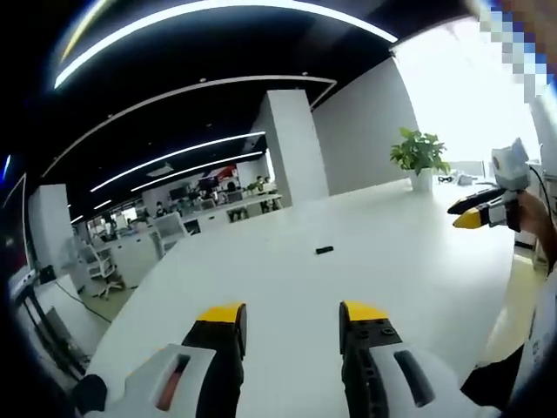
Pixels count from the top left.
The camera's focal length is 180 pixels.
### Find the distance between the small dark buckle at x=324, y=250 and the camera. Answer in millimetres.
414 mm

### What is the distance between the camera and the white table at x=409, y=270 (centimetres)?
24.8 cm

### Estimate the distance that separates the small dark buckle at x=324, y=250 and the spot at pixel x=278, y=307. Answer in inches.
7.9 in

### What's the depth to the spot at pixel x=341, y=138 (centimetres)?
368.5 cm

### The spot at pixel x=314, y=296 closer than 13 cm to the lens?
no

